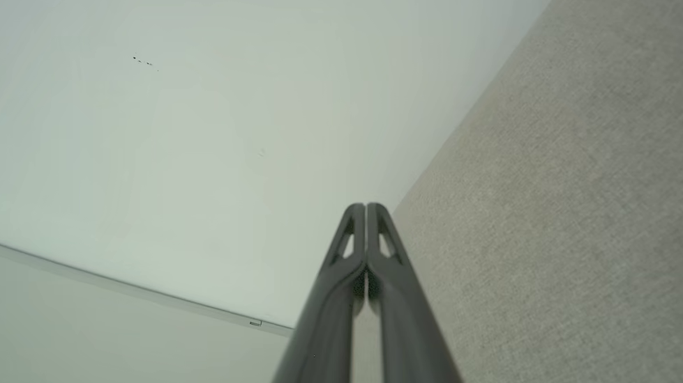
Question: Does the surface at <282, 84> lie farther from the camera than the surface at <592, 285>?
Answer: yes

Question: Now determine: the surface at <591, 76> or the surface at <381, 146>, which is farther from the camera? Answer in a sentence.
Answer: Of the surface at <591, 76> and the surface at <381, 146>, the one farther from the camera is the surface at <381, 146>.

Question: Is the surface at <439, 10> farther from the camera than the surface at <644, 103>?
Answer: yes

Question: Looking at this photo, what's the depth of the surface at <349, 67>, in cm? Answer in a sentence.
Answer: From where the picture was taken, the surface at <349, 67> is about 60.3 cm away.

